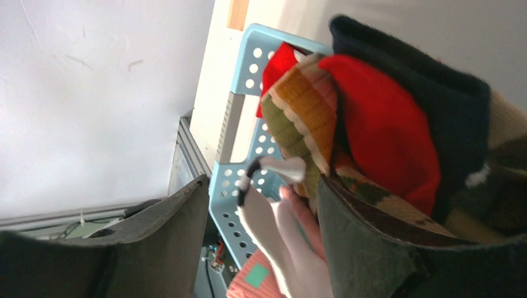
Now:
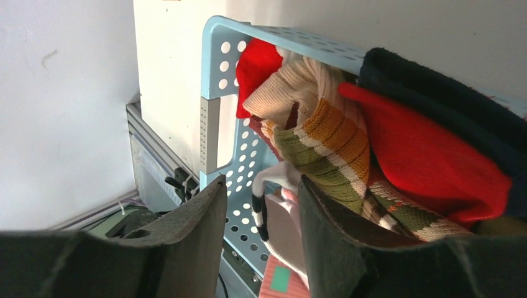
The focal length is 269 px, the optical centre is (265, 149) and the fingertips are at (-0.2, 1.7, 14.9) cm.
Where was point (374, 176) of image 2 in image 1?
[343, 158]
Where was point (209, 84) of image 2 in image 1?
[237, 79]
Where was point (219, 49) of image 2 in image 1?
[251, 52]
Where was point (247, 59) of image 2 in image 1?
[272, 64]
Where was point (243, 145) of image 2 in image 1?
[259, 148]
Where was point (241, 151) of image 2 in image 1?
[256, 153]
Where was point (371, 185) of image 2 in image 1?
[338, 167]
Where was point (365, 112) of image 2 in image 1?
[339, 88]
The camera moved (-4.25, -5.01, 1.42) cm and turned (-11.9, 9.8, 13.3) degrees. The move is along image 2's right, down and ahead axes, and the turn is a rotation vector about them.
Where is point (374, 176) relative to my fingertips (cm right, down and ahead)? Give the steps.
Same point in image 1: (343, 158)
Lens distortion: small
Corrected for the turn = (343, 158) rotated by (11.9, -9.8, -13.3) degrees = (290, 90)
Parallax in y = 90 − 176 = -86 px
Pixels from centre = 90 − 149 = -59 px
Depth = (focal length × move down − pixels from centre × move ahead) ÷ parallax = (269 × (-5.01) − (-59) × 1.42) ÷ (-86) = (-1347.69 − (-83.78)) ÷ (-86) = -1263.91 ÷ (-86) = 14.7 cm
Right of the camera = (x − centre x) × depth ÷ focal length = (374 − 265) × 14.7 ÷ 269 = 6.0 cm
Down from the camera = (y − centre y) × depth ÷ focal length = (176 − 149) × 14.7 ÷ 269 = 1.5 cm
From the fingertips = (right, down, depth) − fingertips = (6.0, 1.5, 14.7) − (-0.2, 1.7, 14.9) = (6.2, -0.2, -0.2) cm
Between the fingers? no
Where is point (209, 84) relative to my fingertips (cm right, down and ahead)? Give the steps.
Same point in image 1: (237, 79)
Lens distortion: small
Corrected for the turn = (237, 79) rotated by (11.9, -9.8, -13.3) degrees = (161, 26)
Parallax in y = 26 − 84 = -58 px
Pixels from centre = 26 − 149 = -123 px
Depth = (focal length × move down − pixels from centre × move ahead) ÷ parallax = (269 × (-5.01) − (-123) × 1.42) ÷ (-58) = (-1347.69 − (-174.66)) ÷ (-58) = -1173.03 ÷ (-58) = 20.2 cm
Right of the camera = (x − centre x) × depth ÷ focal length = (209 − 265) × 20.2 ÷ 269 = -4.2 cm
Down from the camera = (y − centre y) × depth ÷ focal length = (84 − 149) × 20.2 ÷ 269 = -4.9 cm
From the fingertips = (right, down, depth) − fingertips = (-4.2, -4.9, 20.2) − (-0.2, 1.7, 14.9) = (-4.0, -6.6, 5.3) cm
Between the fingers? no
